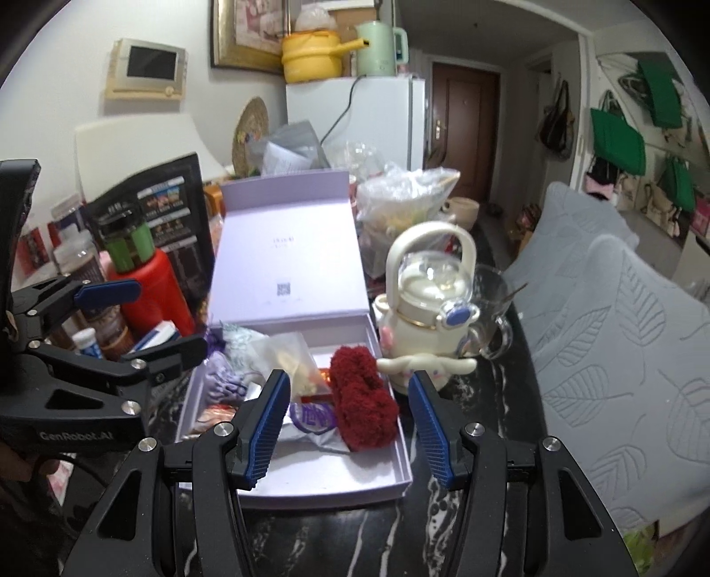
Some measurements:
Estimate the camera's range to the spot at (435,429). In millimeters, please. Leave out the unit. 81
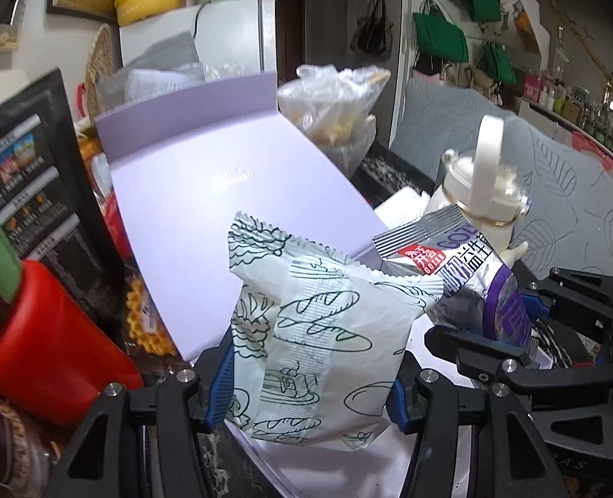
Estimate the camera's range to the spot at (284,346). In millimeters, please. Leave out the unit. 75
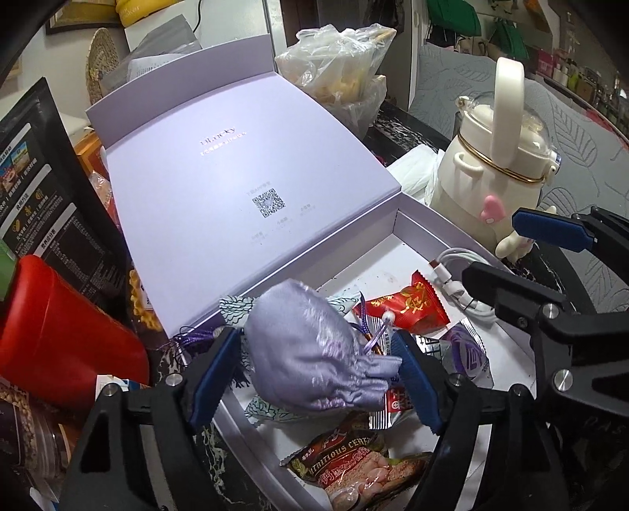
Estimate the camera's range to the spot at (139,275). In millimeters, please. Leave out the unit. 141
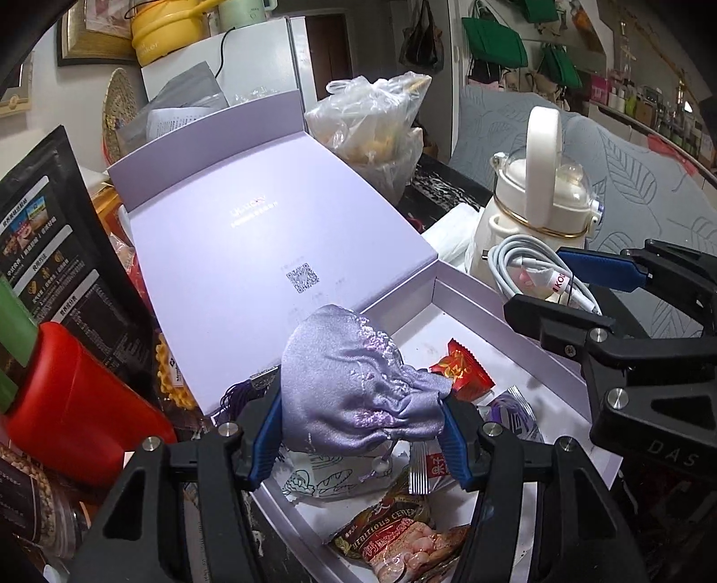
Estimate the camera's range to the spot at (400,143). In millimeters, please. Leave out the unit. 333
